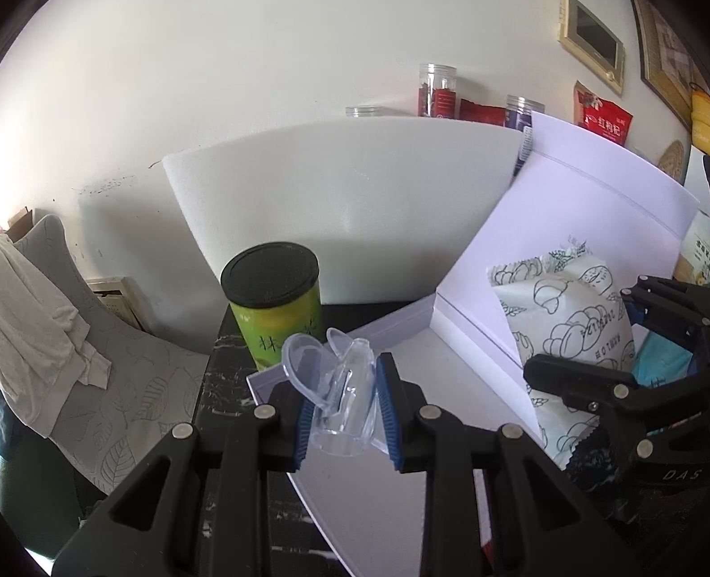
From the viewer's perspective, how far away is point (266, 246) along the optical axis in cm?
25.2

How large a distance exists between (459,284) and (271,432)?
262 mm

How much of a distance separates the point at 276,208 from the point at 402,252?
0.481 feet

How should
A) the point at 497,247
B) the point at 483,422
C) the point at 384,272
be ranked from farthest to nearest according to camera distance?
1. the point at 384,272
2. the point at 497,247
3. the point at 483,422

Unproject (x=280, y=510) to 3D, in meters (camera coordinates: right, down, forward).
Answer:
(-0.063, 0.195, 0.176)

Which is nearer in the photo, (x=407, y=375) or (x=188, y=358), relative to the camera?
(x=407, y=375)

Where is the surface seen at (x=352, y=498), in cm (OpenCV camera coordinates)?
(-0.1, 18.1, 18.6)

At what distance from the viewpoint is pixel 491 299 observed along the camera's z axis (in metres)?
0.260

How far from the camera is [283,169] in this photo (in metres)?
0.202

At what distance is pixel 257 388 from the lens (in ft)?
0.744

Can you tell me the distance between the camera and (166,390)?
52.9 cm

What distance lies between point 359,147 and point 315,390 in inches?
7.40

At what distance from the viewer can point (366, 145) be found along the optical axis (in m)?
0.203

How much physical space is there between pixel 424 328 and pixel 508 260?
0.432ft

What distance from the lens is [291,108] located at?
370 millimetres

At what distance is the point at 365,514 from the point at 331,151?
0.303 m

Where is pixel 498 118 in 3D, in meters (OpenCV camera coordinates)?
(0.229, -0.267, 0.331)

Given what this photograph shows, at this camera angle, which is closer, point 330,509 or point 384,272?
point 330,509

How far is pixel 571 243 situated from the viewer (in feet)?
0.698

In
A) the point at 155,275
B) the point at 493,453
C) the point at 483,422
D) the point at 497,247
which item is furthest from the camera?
the point at 155,275

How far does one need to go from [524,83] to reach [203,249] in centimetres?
57.4

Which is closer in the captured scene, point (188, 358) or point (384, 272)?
point (384, 272)

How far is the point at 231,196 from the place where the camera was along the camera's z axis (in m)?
0.205
